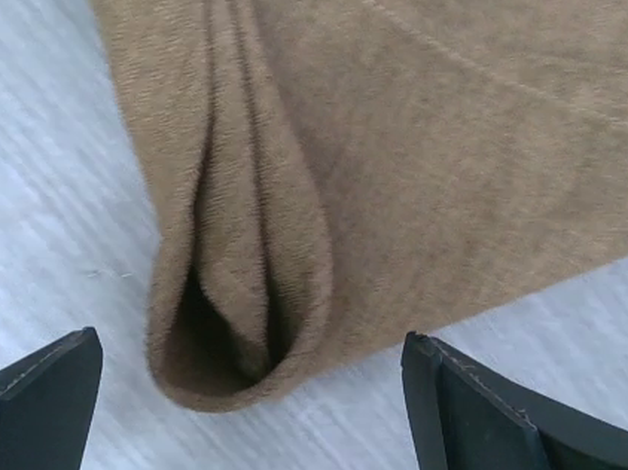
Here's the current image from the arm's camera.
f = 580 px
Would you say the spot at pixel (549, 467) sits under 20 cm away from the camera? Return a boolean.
True
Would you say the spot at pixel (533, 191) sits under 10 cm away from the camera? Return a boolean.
False
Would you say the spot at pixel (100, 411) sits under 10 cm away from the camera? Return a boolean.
False
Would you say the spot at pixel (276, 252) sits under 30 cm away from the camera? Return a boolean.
True
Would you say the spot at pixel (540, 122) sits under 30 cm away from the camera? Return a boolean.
True
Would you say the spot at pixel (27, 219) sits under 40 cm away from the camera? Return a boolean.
True
